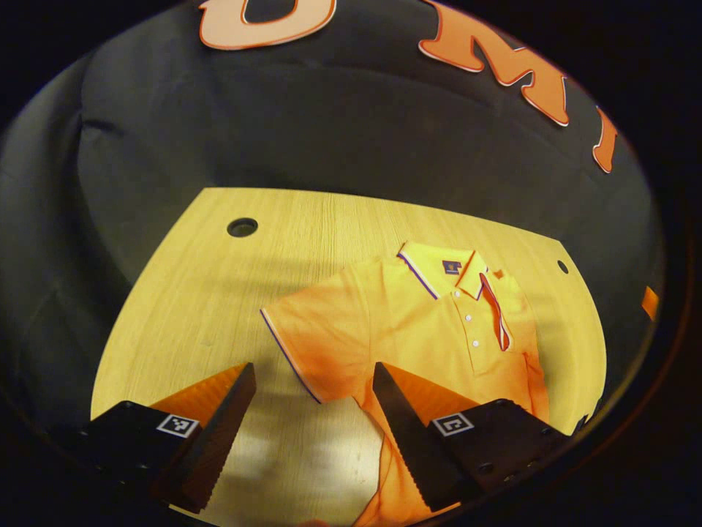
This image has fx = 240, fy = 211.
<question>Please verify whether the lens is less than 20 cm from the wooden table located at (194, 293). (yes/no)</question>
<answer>No</answer>
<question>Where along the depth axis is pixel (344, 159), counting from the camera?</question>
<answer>43.2 cm or so.</answer>
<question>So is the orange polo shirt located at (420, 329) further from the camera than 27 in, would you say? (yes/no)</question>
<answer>No</answer>
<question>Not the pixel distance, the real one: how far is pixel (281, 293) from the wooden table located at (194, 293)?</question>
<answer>Around 13.1 cm.</answer>
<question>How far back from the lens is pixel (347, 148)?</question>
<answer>Close to 41.1 cm.</answer>
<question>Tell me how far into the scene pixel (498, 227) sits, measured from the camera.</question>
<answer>I'd say 55.9 cm.</answer>
